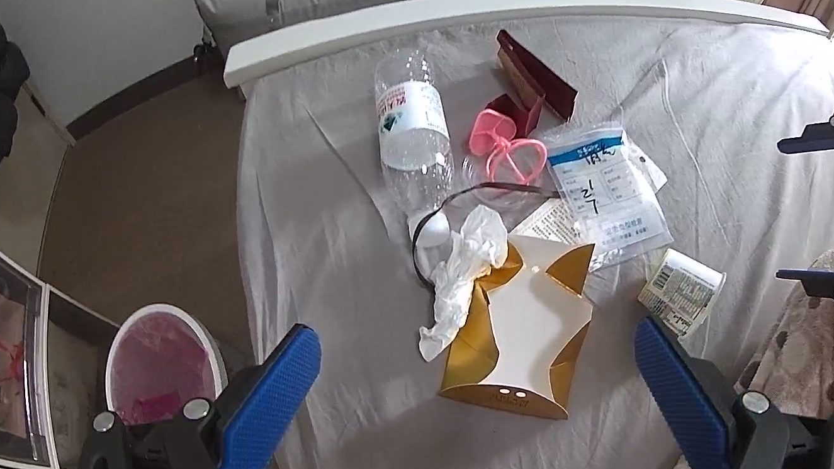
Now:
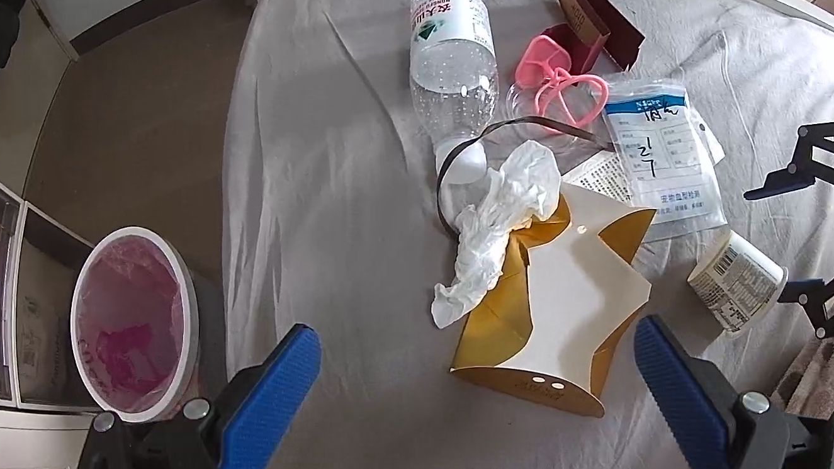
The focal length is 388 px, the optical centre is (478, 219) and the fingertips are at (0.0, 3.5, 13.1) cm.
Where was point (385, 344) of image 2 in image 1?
[387, 378]
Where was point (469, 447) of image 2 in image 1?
[463, 453]
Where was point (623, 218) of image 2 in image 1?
[565, 256]
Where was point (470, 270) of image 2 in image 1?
[443, 313]
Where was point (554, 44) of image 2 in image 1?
[498, 114]
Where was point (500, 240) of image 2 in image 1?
[464, 287]
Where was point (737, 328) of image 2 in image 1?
[684, 332]
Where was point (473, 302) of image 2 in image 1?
[449, 338]
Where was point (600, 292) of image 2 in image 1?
[557, 317]
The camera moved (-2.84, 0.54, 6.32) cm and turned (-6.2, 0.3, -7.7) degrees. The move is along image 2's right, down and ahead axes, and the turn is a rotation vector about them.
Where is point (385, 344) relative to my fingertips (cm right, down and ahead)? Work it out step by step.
In image 1: (387, 378)
Lens distortion: too large to triangulate
Estimated depth ≈ 22.4 cm
Right of the camera ≈ -5.7 cm
Down from the camera ≈ 7.6 cm
Offset = (right, down, depth) - fingertips = (-5.7, 7.6, 22.4) - (0.0, 3.5, 13.1) = (-5.7, 4.1, 9.3) cm
Between the fingers? no
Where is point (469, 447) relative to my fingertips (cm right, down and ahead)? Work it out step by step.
In image 1: (463, 453)
Lens distortion: too large to triangulate
Estimated depth ≈ 20.6 cm
Right of the camera ≈ -0.5 cm
Down from the camera ≈ 13.8 cm
Offset = (right, down, depth) - fingertips = (-0.5, 13.8, 20.6) - (0.0, 3.5, 13.1) = (-0.5, 10.3, 7.5) cm
Between the fingers? no
